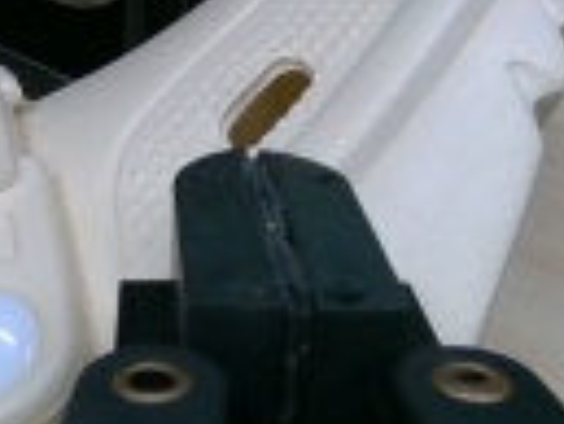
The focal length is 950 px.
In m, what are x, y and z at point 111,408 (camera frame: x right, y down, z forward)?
(-0.012, 0.014, 0.068)

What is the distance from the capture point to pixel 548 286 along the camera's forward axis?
0.835ft

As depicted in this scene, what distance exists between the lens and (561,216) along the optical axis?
272 millimetres

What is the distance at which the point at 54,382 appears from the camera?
9.2 centimetres

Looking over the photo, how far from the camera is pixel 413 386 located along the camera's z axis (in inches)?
2.88

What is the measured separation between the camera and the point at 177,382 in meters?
0.073

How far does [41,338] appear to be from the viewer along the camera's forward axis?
95 mm

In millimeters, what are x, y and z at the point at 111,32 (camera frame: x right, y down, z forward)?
(-50, -52, 270)

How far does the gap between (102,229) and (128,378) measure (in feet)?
0.191

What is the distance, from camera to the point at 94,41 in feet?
0.877

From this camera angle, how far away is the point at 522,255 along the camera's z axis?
0.851ft

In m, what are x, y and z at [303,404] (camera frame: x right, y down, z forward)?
(0.002, 0.016, 0.082)

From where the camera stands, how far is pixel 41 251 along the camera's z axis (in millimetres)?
110
